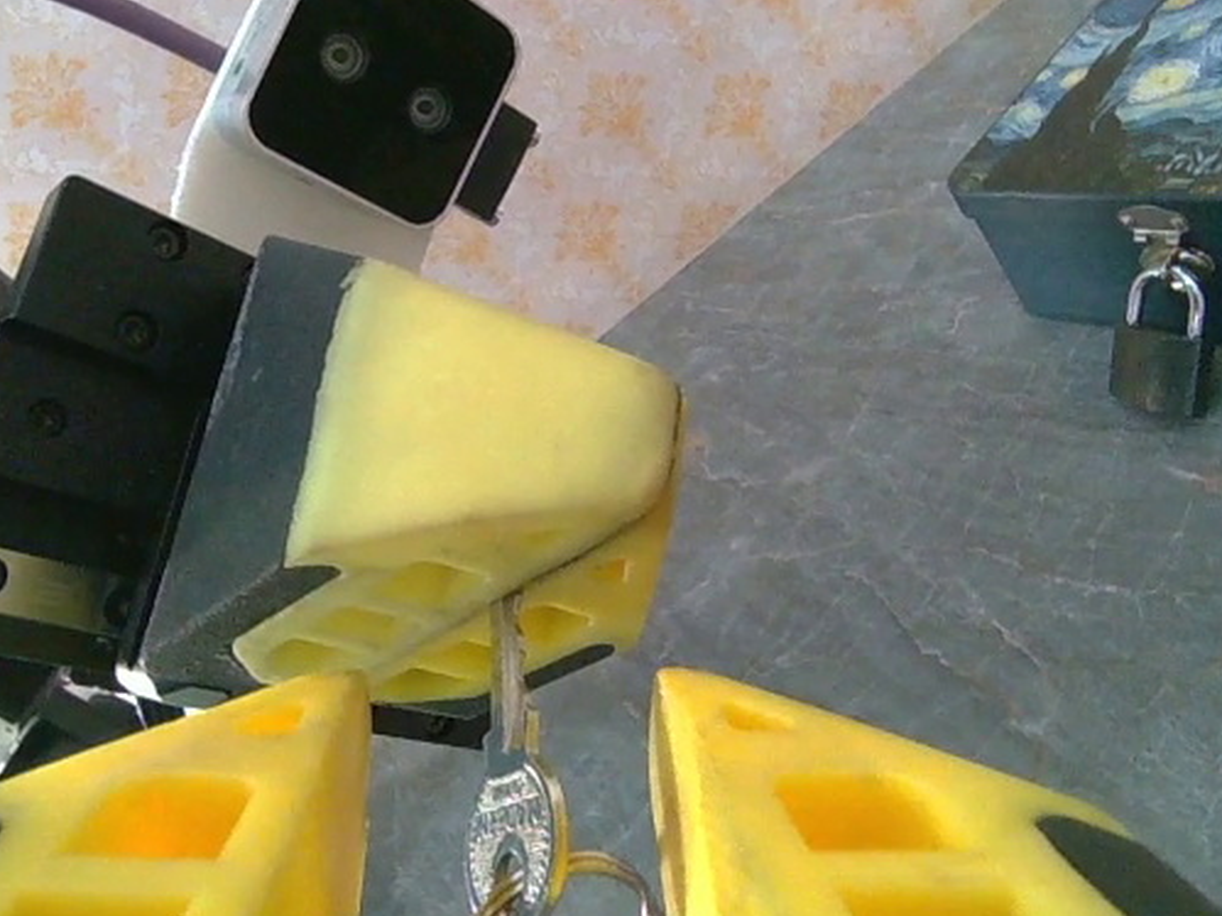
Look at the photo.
In real life, the padlock at column 1162, row 368 is about 5 cm long.
